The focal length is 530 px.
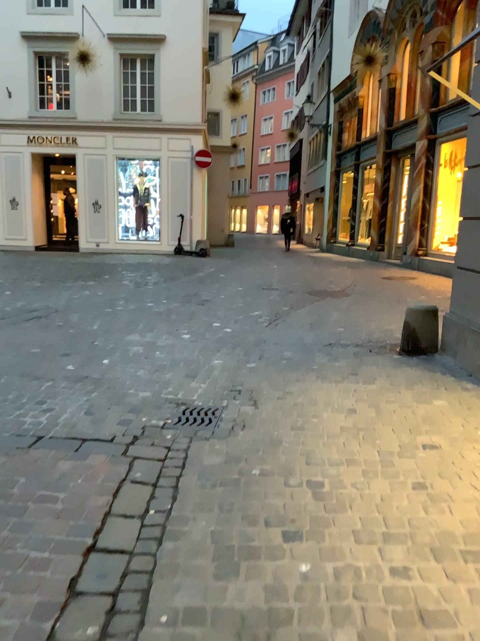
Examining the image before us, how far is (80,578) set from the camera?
1.83 metres

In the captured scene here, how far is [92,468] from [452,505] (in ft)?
5.41

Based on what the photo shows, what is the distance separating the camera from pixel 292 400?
352 centimetres

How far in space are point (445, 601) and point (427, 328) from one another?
3170 millimetres

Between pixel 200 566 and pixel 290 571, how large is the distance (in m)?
0.32

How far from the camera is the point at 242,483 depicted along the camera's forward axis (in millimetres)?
2484

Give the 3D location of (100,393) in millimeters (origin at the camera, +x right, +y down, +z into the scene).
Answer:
(-939, 538, 3605)

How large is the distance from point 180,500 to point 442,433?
4.98 ft

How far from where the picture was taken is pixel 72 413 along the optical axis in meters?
3.25

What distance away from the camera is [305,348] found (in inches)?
188

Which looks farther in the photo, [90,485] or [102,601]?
[90,485]

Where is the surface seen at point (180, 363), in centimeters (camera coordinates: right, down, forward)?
(-48, 40, 435)

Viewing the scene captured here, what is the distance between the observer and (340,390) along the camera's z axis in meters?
3.69

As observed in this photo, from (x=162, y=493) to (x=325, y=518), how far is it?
0.73 m

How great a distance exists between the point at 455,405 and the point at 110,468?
213 centimetres

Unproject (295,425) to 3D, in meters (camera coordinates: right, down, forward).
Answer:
(0.33, 0.65, 3.12)

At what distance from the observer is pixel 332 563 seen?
191 cm

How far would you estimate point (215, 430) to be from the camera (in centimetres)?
308

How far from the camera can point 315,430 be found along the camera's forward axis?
3.04 m
